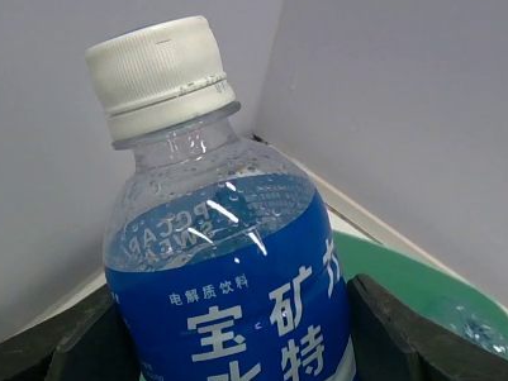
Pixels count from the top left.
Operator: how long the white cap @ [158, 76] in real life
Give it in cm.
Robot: around 2.8 cm
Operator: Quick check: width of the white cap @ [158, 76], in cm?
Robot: around 2.0 cm
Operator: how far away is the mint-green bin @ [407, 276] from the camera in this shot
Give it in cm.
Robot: around 29.9 cm
